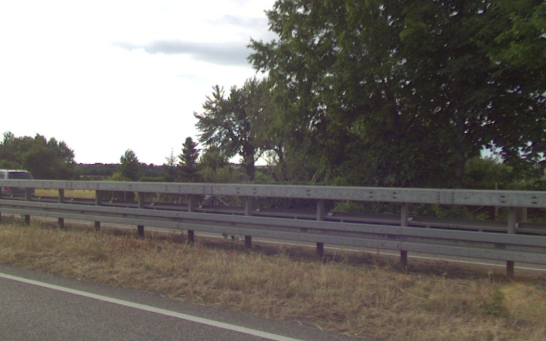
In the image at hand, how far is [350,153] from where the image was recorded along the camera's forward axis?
22.0 m

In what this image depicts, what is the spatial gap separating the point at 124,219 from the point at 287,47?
36.6 feet

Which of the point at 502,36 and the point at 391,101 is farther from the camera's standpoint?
the point at 391,101

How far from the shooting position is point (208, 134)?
7324 cm

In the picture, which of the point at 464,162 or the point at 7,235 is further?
the point at 464,162

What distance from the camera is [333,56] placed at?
20.1m

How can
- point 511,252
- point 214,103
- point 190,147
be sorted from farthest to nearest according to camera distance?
point 214,103
point 190,147
point 511,252

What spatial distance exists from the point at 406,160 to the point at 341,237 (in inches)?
497

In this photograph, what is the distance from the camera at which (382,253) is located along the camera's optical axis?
968 cm

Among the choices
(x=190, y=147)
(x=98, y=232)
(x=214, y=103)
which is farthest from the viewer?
(x=214, y=103)

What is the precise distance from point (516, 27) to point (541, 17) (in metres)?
1.58

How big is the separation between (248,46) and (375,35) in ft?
18.9

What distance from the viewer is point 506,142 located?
18991 mm

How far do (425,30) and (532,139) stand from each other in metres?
4.61

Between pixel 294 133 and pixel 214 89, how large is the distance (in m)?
52.7

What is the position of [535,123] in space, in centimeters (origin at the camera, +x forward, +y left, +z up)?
(1754, -748, 135)

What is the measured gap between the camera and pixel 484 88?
19.3 m

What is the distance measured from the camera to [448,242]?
7.46 m

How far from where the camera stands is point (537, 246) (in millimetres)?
6928

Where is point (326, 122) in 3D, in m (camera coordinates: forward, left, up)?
(22.62, -2.02, 1.83)

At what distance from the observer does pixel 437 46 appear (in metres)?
18.5

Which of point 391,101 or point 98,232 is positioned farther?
point 391,101

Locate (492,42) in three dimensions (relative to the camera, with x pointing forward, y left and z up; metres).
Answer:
(16.76, -6.05, 3.50)
